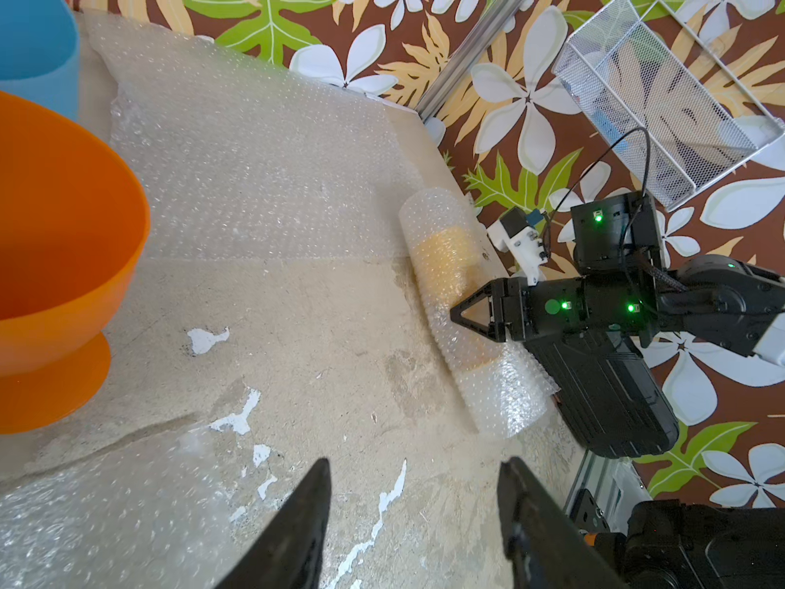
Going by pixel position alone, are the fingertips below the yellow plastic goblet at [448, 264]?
yes
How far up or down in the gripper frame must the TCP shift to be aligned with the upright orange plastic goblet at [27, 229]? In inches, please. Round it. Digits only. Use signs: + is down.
-2
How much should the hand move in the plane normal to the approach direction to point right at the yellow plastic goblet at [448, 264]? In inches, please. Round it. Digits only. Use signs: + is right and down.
(1, 3)
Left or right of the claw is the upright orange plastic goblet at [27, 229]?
left
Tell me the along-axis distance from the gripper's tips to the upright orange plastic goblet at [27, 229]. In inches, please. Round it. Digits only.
3
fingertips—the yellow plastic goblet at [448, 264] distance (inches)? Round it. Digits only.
14
